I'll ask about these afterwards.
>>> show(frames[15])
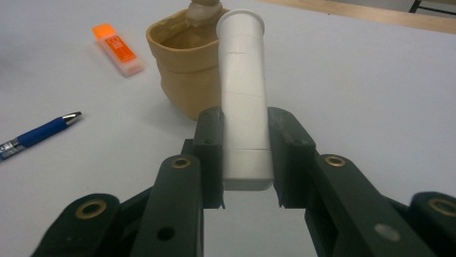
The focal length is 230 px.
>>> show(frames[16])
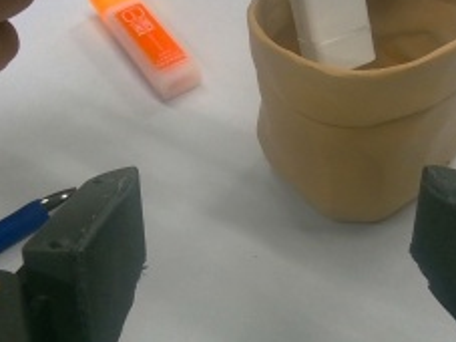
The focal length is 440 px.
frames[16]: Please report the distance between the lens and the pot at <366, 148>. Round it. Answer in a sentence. The pot at <366, 148> sits about 5 inches away.
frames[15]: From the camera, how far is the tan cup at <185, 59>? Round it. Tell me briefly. 7 inches, roughly.
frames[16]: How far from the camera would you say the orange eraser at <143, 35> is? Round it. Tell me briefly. Around 10 inches.
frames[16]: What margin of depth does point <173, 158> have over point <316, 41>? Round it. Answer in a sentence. Point <173, 158> is farther by 3 inches.
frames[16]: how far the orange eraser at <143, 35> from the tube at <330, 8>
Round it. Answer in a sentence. I'd say 6 inches.
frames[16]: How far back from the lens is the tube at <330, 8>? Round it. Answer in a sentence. That's 5 inches.
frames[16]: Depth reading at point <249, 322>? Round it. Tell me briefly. About 6 inches from the camera.
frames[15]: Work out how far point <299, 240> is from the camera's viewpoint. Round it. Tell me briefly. 6 inches, roughly.
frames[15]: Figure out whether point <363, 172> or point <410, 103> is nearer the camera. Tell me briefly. Looks like point <363, 172>.
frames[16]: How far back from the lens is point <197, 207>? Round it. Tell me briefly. Looks like 7 inches.
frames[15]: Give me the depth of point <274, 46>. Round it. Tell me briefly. 12 inches or so.
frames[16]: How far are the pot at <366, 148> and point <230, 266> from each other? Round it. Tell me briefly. About 3 inches apart.
